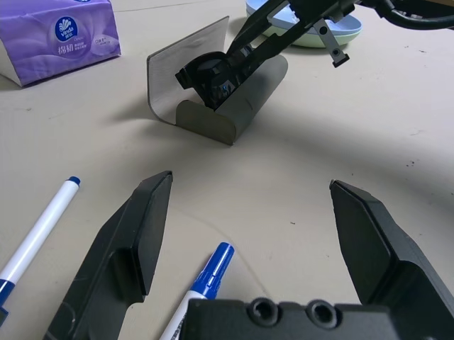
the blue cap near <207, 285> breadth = 1.0 cm
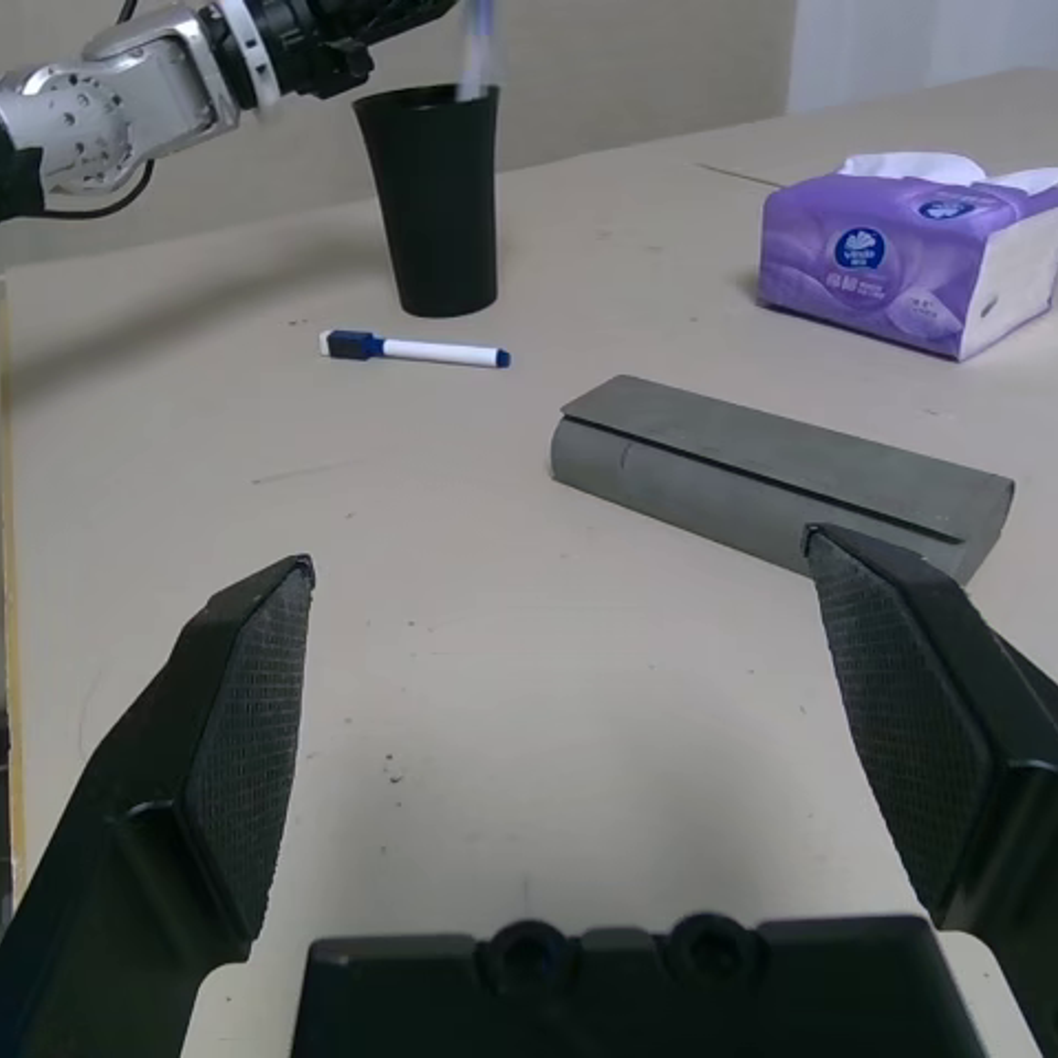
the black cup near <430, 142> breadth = 6.5 cm
